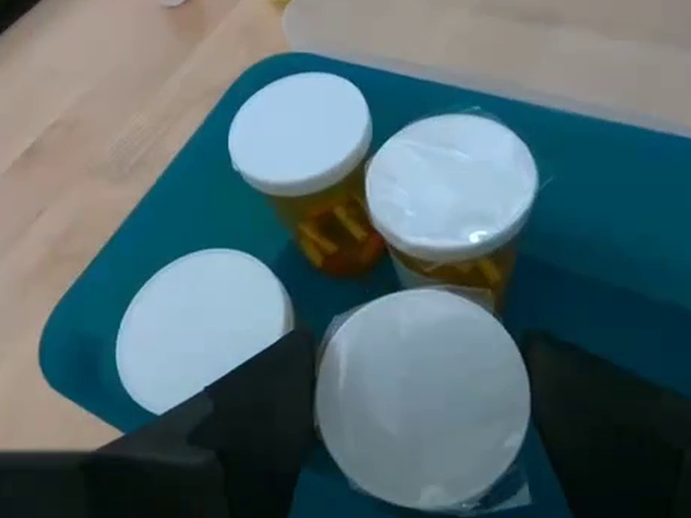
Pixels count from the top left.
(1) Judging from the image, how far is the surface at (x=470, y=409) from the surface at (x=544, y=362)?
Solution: 1.7 cm
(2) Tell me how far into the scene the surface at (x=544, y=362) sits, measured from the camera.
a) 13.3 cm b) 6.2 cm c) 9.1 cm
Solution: c)
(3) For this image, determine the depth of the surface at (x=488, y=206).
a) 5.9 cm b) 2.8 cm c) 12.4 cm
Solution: c)
